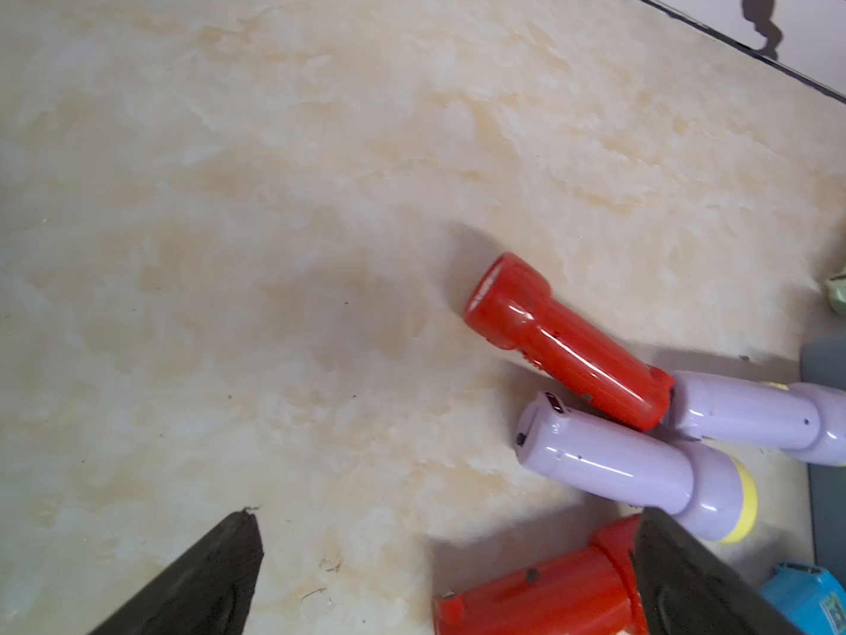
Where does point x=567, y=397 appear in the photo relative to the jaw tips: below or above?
above
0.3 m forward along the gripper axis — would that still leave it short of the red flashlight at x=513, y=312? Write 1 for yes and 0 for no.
0
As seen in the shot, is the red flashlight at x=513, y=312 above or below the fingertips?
above
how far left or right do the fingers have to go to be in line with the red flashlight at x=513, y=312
0.038 m right
